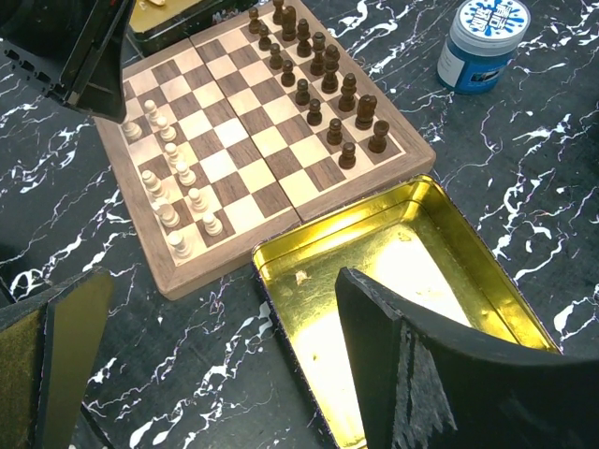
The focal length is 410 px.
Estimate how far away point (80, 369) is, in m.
0.121
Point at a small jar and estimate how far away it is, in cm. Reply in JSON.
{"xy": [490, 21], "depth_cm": 37.7}
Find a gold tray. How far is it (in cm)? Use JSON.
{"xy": [402, 236], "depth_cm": 37.1}
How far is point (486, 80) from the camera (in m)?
0.411
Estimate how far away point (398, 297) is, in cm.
11.0
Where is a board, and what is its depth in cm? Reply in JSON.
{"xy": [272, 182], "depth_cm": 39.1}
